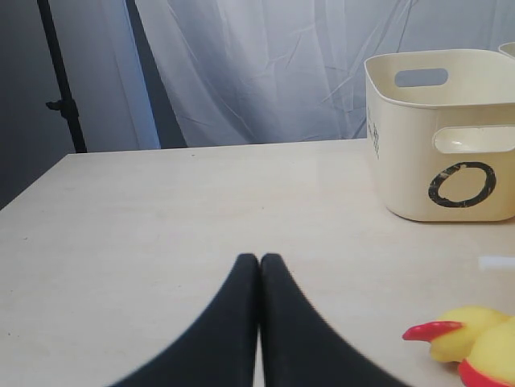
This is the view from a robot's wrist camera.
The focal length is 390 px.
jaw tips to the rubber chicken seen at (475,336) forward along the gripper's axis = 10.9 cm
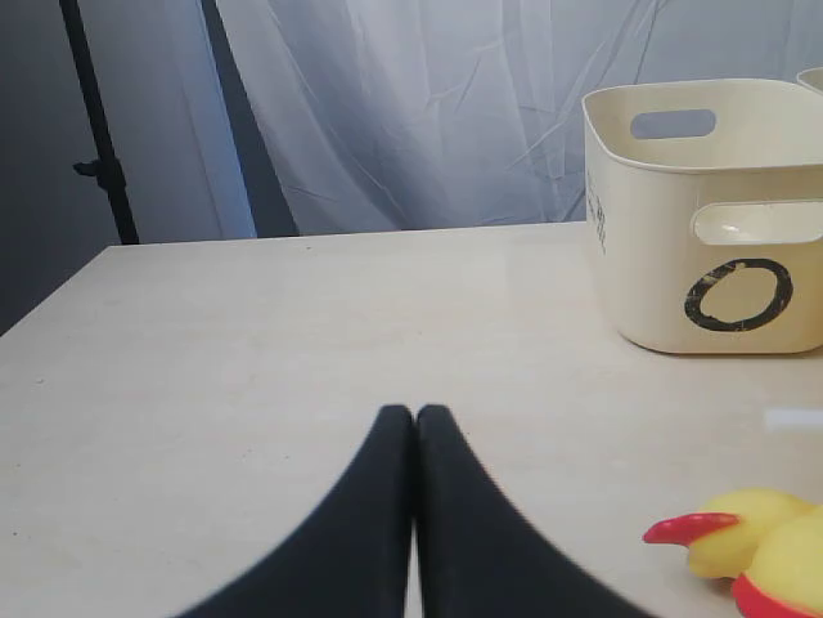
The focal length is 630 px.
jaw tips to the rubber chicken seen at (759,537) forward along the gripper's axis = 10.9 cm
